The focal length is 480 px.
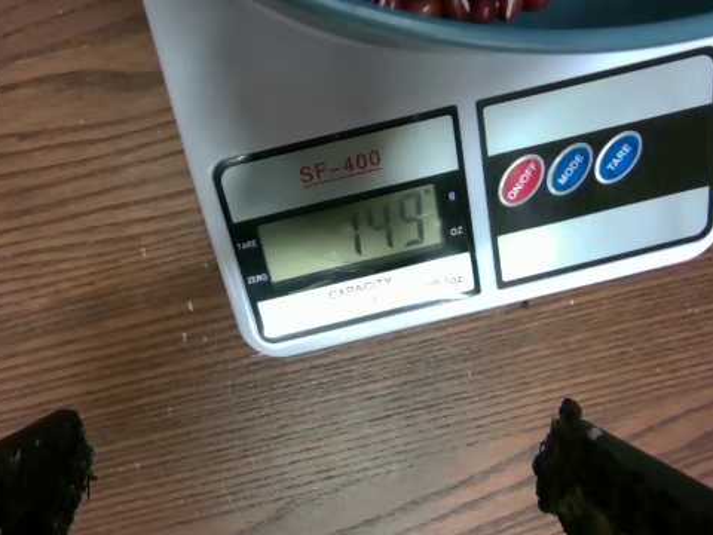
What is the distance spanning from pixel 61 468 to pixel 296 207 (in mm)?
83

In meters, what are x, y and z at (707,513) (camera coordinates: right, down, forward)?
(0.044, 0.031, 0.063)

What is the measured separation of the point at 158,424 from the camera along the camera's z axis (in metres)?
0.163

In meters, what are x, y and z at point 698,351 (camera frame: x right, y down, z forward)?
(0.122, 0.030, 0.179)

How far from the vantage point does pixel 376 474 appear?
0.576 feet

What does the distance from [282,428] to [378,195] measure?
8.9cm

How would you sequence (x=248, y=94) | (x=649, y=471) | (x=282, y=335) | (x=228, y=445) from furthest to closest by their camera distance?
(x=228, y=445)
(x=282, y=335)
(x=248, y=94)
(x=649, y=471)

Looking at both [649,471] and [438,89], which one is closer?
[649,471]

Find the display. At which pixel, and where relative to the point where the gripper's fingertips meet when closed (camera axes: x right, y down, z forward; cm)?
[361,240], offset (0.8, -4.2, 4.6)

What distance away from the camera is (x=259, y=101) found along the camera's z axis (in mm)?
126

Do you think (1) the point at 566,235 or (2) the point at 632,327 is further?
(2) the point at 632,327

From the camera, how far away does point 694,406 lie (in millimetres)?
184

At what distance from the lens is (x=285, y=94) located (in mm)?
126

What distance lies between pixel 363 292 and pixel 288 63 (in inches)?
2.63

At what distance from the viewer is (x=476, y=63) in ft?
0.427

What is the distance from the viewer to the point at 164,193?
0.488 ft

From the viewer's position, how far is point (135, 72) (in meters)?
0.141

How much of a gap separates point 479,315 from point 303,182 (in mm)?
78
